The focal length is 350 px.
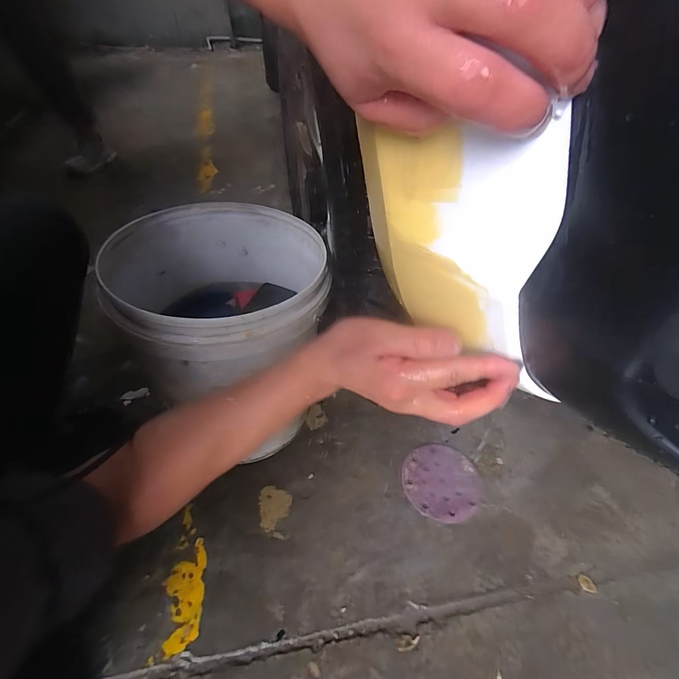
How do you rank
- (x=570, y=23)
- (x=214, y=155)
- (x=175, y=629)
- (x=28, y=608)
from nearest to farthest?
(x=570, y=23), (x=28, y=608), (x=175, y=629), (x=214, y=155)

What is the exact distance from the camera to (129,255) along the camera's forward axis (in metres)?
0.54

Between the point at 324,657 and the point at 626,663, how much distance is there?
41.1 centimetres

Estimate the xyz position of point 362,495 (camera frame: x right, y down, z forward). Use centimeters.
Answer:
(4.1, 27.8, 62.8)

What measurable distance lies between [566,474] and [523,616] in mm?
268

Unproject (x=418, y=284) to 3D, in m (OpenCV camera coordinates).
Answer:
(0.059, -0.041, 0.260)

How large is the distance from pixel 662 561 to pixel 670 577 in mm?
24

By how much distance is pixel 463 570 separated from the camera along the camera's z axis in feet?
1.82

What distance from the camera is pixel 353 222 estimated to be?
16.35 inches

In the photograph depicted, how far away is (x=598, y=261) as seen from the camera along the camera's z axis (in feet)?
0.58

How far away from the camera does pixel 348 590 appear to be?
53.1 centimetres

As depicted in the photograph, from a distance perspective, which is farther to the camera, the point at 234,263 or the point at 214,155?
the point at 214,155

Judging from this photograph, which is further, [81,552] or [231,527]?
[231,527]

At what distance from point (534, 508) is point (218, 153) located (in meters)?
2.22

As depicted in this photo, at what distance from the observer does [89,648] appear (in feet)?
1.53

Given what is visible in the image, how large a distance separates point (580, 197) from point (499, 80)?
0.08 meters

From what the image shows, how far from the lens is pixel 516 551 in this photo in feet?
1.90

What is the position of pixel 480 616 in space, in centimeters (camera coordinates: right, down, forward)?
(20.9, 40.8, 52.0)

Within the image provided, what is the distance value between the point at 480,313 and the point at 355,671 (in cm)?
52.3

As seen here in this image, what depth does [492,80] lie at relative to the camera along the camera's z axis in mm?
139

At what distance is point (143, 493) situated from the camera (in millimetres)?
303

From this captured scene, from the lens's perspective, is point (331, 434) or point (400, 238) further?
point (331, 434)

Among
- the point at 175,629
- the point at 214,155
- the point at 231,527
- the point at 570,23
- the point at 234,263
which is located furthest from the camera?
the point at 214,155
